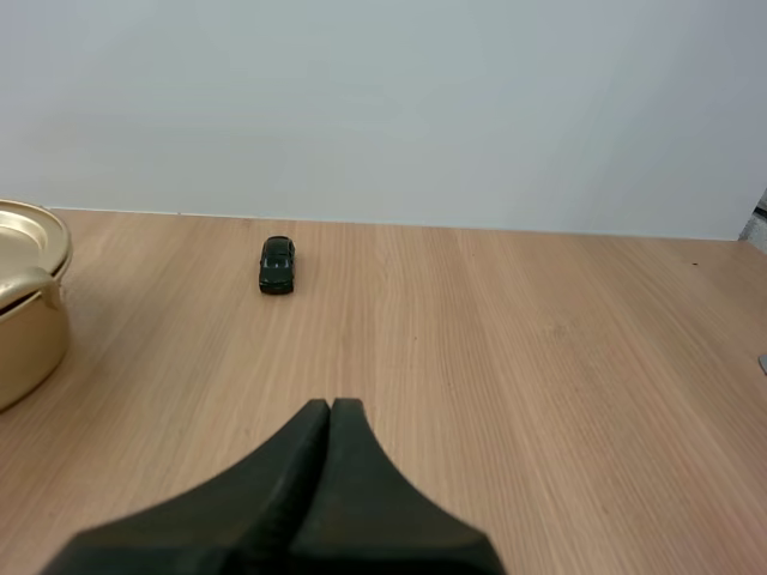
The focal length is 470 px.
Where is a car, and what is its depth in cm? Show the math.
Position in the image: (275, 265)
Edge pixels: (260, 265), (294, 265)
Size in the image = 294 - 260 = 34 px
Real size: about 2.7 cm
Depth = focal length * real size / size in the image = 470 * 2.7 / 34 = 37.3 cm
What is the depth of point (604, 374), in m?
0.322
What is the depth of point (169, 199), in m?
0.468
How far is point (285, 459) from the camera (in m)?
0.079
